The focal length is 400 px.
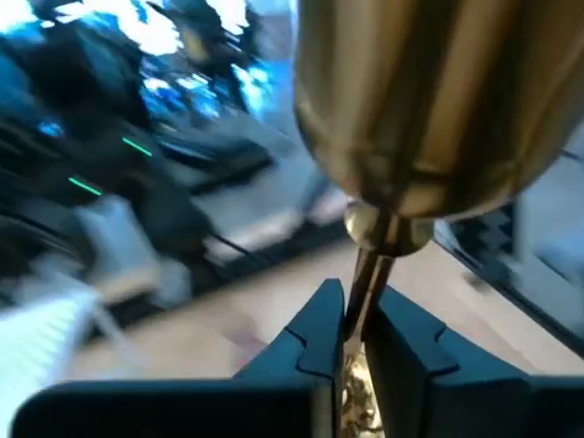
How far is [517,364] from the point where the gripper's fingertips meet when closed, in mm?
385

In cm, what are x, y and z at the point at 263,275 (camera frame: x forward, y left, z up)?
(66.0, 4.7, -9.4)

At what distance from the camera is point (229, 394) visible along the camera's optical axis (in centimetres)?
3.5

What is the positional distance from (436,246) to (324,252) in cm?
18.3

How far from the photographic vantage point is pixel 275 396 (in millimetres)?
35

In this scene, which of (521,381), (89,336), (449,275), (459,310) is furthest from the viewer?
(89,336)

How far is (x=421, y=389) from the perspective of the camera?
60mm

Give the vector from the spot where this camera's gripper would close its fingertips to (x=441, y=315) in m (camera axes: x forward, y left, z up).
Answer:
(0.374, -0.171, -0.101)

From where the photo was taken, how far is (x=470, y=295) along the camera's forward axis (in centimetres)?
49.7

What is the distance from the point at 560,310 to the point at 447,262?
0.523ft

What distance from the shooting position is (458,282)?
1.715 feet

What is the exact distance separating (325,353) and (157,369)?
54.1cm

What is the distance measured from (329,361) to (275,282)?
579 mm

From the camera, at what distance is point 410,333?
7.1 cm

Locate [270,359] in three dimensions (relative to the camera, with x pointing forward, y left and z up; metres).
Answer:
(0.063, 0.003, -0.023)

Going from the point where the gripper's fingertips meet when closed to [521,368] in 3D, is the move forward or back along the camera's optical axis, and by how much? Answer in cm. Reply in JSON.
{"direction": "forward", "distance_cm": 28.2}

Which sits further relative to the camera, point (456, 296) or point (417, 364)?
point (456, 296)

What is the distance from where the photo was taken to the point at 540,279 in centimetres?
48.8

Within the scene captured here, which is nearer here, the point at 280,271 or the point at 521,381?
the point at 521,381

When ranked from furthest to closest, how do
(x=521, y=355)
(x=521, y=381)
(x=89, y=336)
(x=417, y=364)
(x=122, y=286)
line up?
(x=122, y=286) > (x=89, y=336) > (x=521, y=355) > (x=417, y=364) > (x=521, y=381)

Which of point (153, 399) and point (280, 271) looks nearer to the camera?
point (153, 399)

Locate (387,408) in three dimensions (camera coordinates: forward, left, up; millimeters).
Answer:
(80, -20, -39)

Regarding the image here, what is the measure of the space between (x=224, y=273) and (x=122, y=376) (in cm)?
20.9

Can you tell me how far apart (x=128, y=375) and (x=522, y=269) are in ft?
1.820

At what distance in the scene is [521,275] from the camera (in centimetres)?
50.3

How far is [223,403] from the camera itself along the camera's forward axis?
3.5 centimetres

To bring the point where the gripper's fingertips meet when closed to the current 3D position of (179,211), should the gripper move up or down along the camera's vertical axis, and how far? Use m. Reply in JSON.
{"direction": "up", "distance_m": 0.032}
